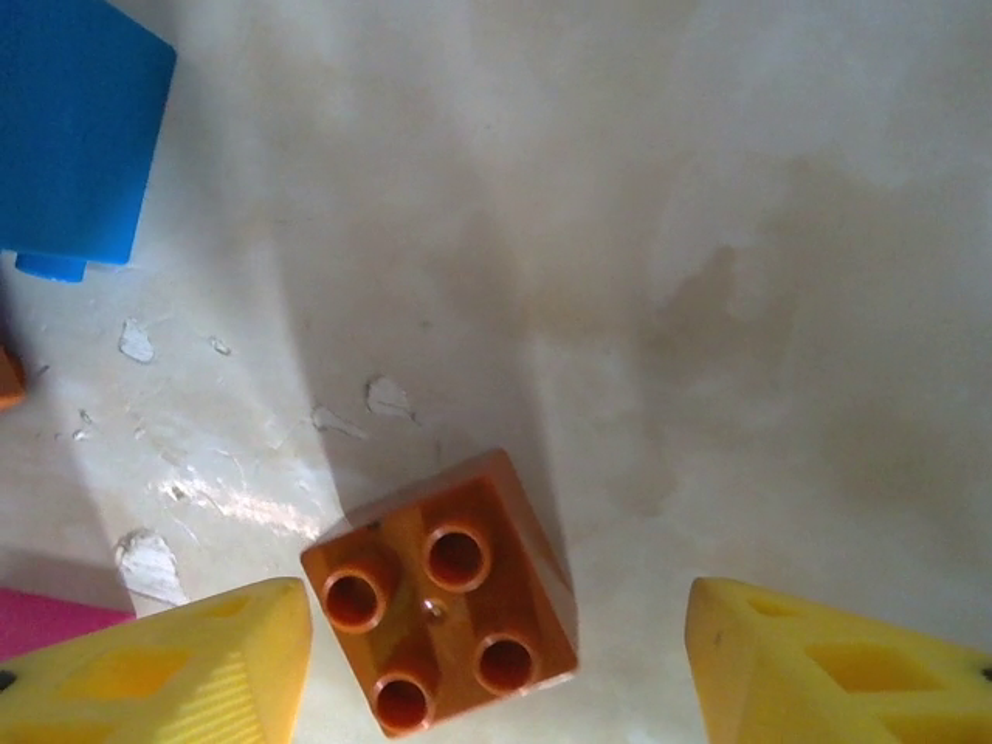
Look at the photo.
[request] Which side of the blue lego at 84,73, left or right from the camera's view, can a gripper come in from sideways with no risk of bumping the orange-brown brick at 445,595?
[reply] left
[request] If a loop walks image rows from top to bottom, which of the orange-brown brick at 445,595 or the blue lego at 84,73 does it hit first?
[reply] the blue lego
